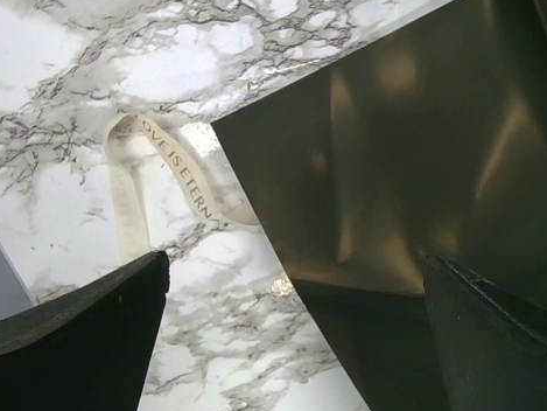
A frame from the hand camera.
I wonder if the spot at (464, 97) is further away from the camera than the spot at (345, 395). Reply YES or NO.
NO.

I wonder if the spot at (458, 402) is further away from the camera than the spot at (296, 264). Reply YES or NO.
NO.

I wonder if the spot at (365, 308) is further away from the camera than the spot at (189, 376). Reply YES or NO.
NO.

Checking: how far is the spot at (170, 92) from my camera right now (inches)? Number only.
14.1

What distance separates the spot at (458, 402) from the spot at (345, 395) (inches)? Number only.
12.0

If I drew a straight line from the spot at (189, 376) to the spot at (296, 264), how long would it be (inches)? Number only.
6.2

